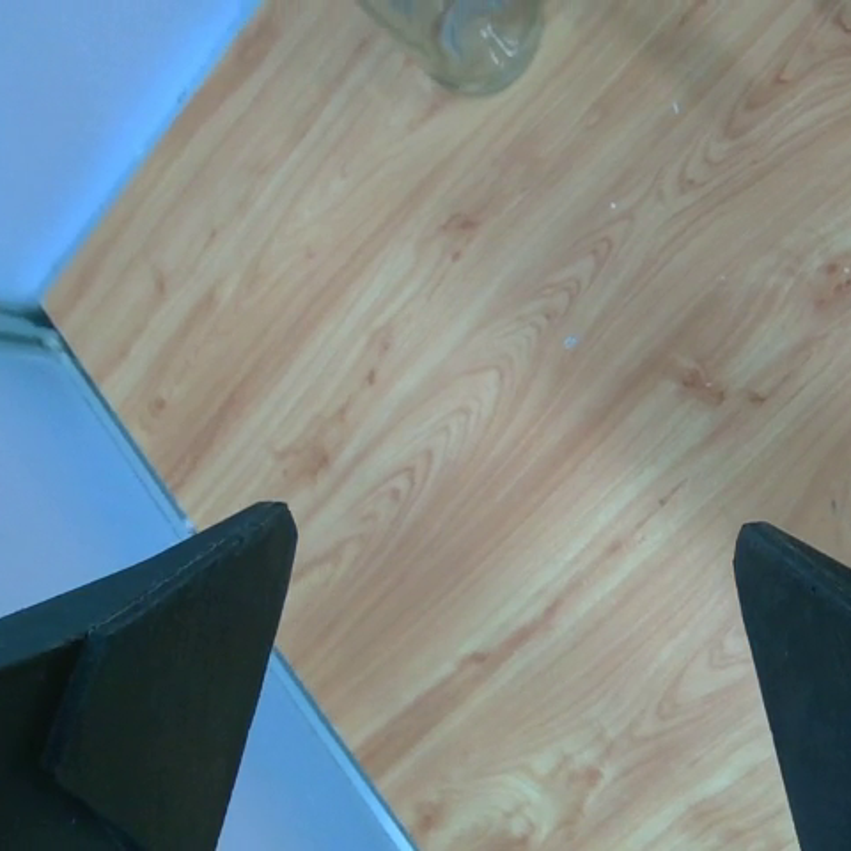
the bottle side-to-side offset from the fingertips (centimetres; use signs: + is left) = 3.8
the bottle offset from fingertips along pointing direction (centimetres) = 42.4
